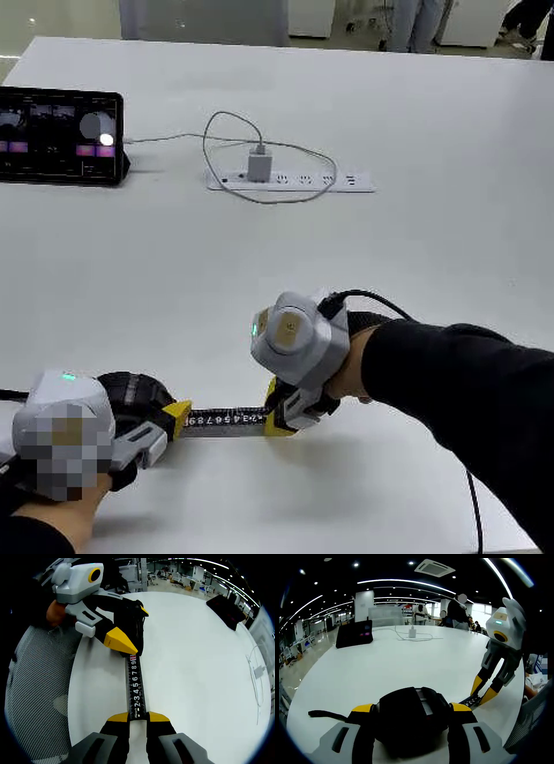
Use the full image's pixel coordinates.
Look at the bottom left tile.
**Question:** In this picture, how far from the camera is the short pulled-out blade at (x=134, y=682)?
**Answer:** Around 124 millimetres.

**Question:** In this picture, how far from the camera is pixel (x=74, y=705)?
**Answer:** Around 130 millimetres.

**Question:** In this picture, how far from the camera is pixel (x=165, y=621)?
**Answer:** Around 212 millimetres.

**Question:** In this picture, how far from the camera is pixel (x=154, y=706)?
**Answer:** Around 128 millimetres.

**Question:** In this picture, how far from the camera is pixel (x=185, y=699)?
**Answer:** Around 129 millimetres.

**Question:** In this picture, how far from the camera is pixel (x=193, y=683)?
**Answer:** Around 139 millimetres.

